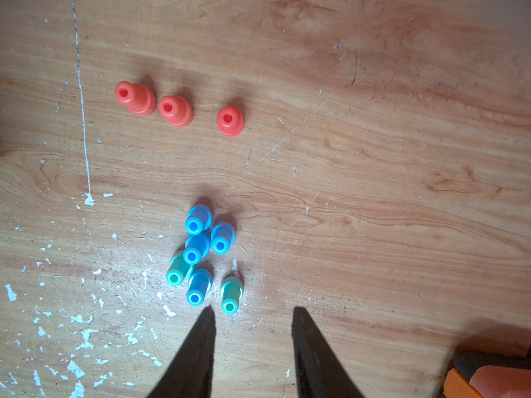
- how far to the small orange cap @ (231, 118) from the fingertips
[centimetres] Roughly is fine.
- Approx. 16 centimetres
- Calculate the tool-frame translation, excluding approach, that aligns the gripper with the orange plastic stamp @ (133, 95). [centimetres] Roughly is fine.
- 10 centimetres left; 7 centimetres up
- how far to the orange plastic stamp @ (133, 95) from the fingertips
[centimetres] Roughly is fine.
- Approx. 19 centimetres
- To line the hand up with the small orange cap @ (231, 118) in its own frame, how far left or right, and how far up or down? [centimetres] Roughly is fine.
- 2 centimetres left; 5 centimetres up
